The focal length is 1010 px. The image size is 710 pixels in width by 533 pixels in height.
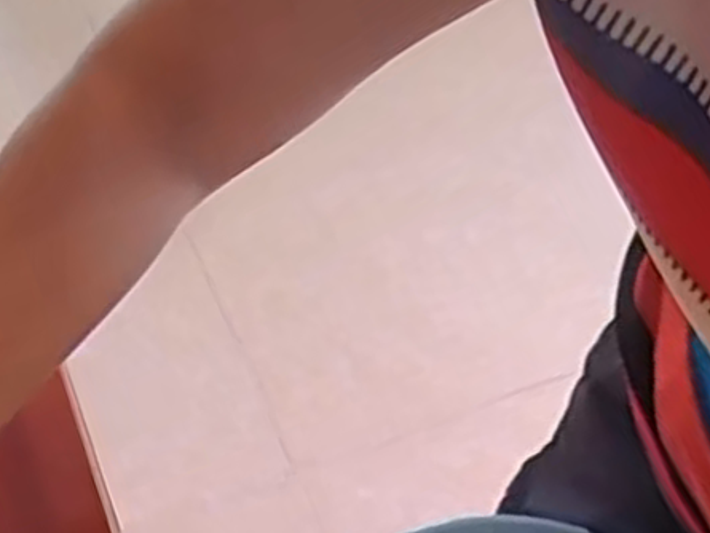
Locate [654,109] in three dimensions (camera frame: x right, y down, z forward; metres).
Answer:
(0.076, -0.041, 0.283)

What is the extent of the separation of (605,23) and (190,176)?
0.15 m

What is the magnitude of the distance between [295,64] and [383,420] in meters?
1.09

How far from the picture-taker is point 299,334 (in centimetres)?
156.8

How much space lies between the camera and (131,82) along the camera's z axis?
1.057ft

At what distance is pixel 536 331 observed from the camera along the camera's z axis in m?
1.46

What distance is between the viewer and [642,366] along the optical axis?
1.771ft

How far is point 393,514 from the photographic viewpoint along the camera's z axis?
4.335 ft

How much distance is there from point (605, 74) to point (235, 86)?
11.5cm

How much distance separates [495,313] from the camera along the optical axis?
4.927ft

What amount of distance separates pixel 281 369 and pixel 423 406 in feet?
0.69

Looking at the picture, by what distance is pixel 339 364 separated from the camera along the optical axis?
4.765 ft

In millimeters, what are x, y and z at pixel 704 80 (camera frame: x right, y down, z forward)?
(84, -46, 271)

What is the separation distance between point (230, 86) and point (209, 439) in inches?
42.64

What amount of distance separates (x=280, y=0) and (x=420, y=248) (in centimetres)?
125.9

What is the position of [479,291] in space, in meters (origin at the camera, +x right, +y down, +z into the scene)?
(0.172, 0.036, 1.526)

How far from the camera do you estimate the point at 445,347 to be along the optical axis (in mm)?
1466

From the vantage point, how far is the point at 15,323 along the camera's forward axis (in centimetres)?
32.8
